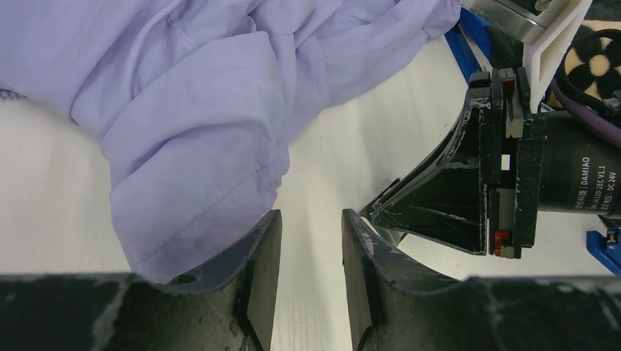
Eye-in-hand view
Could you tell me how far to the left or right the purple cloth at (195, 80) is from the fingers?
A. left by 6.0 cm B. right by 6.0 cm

A.

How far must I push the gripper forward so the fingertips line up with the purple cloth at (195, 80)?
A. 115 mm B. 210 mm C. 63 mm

C.

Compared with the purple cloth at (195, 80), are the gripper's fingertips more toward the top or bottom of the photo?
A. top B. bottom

B.

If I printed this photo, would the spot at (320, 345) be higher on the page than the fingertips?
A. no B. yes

A.

